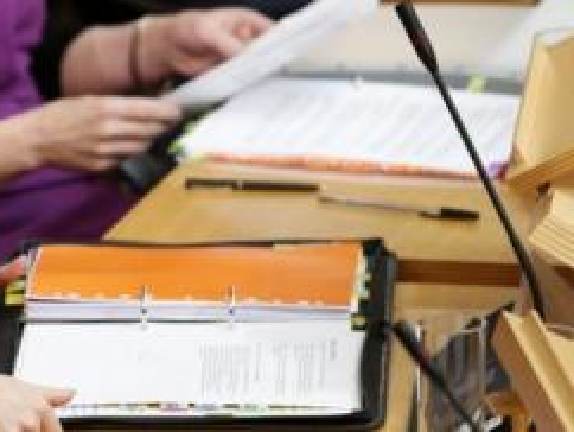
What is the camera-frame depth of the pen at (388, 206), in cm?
555.3
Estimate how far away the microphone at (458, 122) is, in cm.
524.1
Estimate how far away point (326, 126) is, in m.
5.73
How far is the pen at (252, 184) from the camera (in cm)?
563.2
